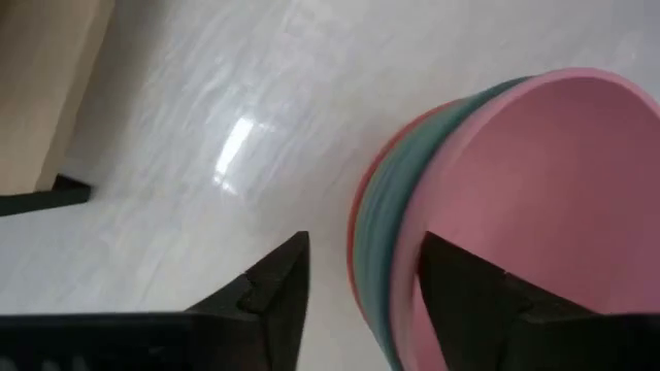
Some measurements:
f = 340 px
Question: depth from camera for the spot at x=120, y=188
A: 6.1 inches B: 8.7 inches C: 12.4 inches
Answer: B

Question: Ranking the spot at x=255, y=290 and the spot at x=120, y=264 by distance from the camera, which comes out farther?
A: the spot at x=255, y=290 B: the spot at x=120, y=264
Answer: B

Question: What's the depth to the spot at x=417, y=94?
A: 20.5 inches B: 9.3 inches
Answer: B

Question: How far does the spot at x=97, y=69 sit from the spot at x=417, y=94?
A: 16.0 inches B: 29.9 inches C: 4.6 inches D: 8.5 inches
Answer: D

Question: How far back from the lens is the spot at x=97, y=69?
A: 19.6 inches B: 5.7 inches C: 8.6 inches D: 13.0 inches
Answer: C

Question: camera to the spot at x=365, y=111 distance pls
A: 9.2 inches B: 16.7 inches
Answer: A

